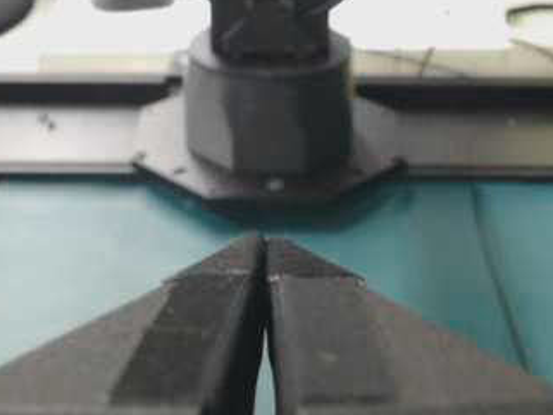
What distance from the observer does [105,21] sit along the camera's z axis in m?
1.186

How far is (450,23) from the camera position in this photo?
1.204 m

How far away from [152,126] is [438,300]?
276mm

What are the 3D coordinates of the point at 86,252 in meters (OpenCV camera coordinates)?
(-0.124, 0.029, 0.731)

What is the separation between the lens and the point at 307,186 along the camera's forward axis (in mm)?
746

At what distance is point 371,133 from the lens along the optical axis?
81.6cm

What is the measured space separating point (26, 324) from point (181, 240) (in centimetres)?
12.3

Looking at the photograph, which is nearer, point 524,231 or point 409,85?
point 524,231

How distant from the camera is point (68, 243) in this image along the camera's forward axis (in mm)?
742

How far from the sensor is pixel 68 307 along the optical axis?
2.223 ft

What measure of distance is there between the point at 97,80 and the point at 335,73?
0.294 m

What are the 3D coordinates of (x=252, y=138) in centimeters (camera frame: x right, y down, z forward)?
(-1.6, -4.4, 72.3)

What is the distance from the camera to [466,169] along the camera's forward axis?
800 millimetres

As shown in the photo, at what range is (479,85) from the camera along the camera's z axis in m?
0.895

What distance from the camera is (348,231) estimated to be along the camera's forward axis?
737 mm

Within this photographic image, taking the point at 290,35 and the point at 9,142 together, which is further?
the point at 9,142

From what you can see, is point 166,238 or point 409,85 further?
point 409,85

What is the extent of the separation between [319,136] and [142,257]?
0.139 m

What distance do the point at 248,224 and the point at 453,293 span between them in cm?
15.3

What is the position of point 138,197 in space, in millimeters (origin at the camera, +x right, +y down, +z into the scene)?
(-97, -7, 792)

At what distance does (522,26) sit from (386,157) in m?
0.529
